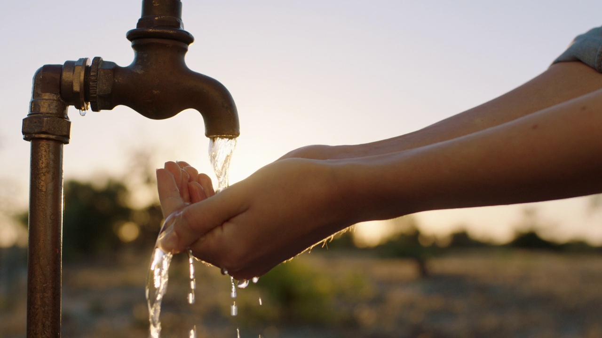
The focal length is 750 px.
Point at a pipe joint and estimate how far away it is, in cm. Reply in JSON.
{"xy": [47, 107], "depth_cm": 58.8}
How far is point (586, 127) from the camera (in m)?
0.452
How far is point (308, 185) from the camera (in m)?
0.503
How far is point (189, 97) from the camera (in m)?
0.613
